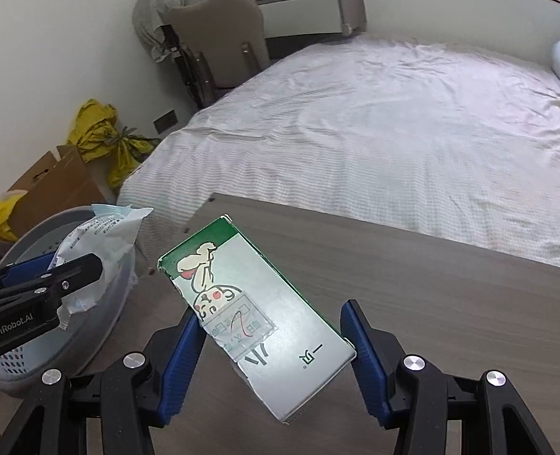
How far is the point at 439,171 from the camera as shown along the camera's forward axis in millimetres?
422

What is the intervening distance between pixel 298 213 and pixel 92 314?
211 millimetres

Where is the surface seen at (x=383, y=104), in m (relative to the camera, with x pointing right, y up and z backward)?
(0.245, 0.289, -0.621)

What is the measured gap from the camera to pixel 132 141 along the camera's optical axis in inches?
47.80

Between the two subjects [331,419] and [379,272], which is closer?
[331,419]

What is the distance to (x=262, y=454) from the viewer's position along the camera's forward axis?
0.139 meters

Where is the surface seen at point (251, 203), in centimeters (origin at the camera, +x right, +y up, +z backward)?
(-2.9, 2.5, -30.3)

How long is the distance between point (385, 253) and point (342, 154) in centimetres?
30.9

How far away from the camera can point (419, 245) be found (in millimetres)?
225

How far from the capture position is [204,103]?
150.1 cm

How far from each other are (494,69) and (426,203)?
93.1 centimetres

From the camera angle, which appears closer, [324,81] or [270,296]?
[270,296]

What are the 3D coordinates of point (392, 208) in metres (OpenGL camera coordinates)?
(0.156, 0.026, -0.387)

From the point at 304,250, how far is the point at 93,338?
200 mm

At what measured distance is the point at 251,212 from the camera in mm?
293

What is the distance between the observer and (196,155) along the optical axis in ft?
1.941

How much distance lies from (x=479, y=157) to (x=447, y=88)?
36.8 cm

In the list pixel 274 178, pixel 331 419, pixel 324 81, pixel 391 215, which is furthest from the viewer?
pixel 324 81

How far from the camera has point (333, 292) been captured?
212mm

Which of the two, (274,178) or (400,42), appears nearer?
(274,178)

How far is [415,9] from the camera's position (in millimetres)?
1094

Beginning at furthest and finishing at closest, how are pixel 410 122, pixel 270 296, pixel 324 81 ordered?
pixel 324 81 > pixel 410 122 > pixel 270 296

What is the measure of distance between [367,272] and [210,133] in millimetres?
553
